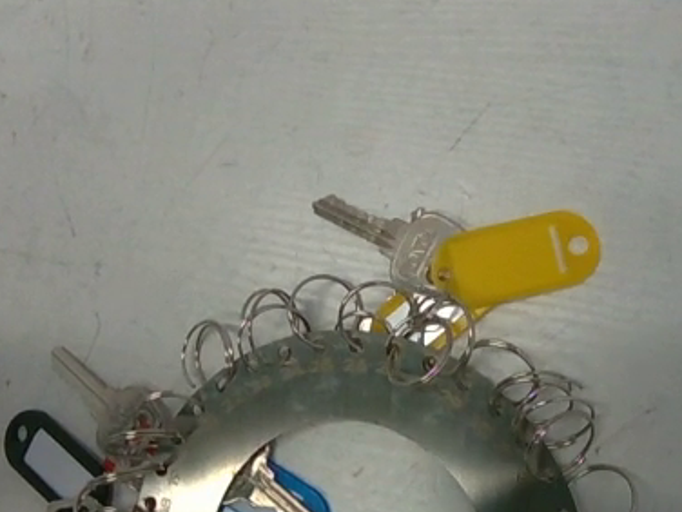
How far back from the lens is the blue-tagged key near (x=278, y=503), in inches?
8.4 in
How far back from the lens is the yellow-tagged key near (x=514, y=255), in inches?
7.7 in
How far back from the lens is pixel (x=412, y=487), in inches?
8.0 in
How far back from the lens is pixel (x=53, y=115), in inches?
9.8 in
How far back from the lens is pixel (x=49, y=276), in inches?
9.7 in
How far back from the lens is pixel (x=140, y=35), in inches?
9.5 in
